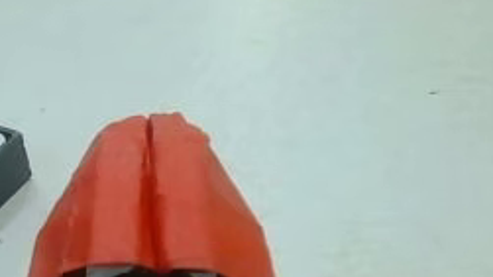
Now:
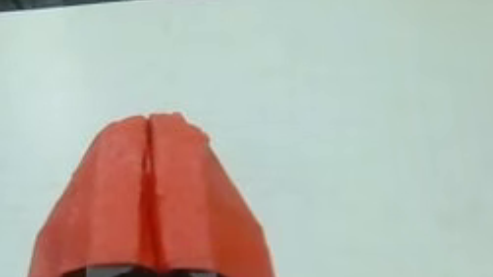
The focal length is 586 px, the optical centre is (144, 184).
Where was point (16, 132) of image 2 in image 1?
out of view
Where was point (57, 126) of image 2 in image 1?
out of view
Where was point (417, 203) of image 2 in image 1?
out of view
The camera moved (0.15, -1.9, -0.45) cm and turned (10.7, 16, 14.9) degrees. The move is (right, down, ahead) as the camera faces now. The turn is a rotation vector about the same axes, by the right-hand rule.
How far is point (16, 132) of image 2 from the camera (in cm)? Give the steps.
Same point in image 1: out of view, so can't triangulate
Depth by eye ~ 39.5 cm
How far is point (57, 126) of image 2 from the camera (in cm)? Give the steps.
Same point in image 1: out of view, so can't triangulate
Depth by eye ~ 39.7 cm
